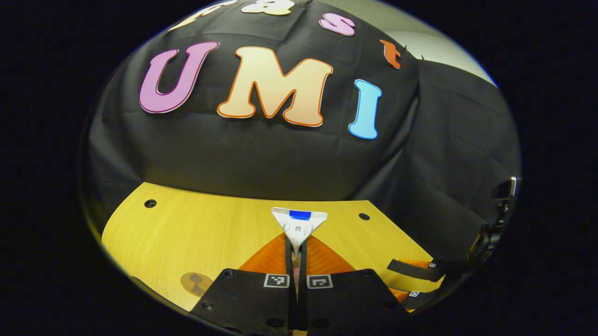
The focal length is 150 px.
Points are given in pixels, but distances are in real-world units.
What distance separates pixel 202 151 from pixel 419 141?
91.6cm

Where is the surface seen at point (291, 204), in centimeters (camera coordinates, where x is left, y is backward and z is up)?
(3.0, -55.8, -14.6)

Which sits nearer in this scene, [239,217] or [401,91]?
[239,217]

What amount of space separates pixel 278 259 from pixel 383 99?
2.313 ft

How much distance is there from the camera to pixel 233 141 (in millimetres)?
426

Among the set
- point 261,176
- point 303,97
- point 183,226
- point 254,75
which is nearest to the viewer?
point 183,226

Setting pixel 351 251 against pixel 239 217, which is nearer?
pixel 351 251

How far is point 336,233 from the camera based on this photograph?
0.43 metres

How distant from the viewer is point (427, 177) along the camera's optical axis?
508 millimetres

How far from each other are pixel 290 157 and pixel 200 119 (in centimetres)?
33.4

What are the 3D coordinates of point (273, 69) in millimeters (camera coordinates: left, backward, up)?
(78, -352, 353)

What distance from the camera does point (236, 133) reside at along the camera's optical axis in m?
0.42

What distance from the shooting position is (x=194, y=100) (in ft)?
1.04

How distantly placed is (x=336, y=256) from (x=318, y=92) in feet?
1.64

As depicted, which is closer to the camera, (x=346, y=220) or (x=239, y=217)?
(x=239, y=217)

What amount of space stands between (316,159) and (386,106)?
1.401 ft

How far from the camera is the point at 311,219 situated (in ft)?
0.44

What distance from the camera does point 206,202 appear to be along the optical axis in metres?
0.44

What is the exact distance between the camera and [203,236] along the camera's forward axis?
29.9 centimetres

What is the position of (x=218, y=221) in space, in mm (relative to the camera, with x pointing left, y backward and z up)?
(238, -375, -170)

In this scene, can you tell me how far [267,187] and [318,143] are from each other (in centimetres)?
25.7

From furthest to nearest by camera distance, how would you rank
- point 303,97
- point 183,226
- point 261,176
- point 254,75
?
point 261,176 → point 303,97 → point 254,75 → point 183,226

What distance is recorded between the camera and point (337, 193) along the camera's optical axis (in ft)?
2.10
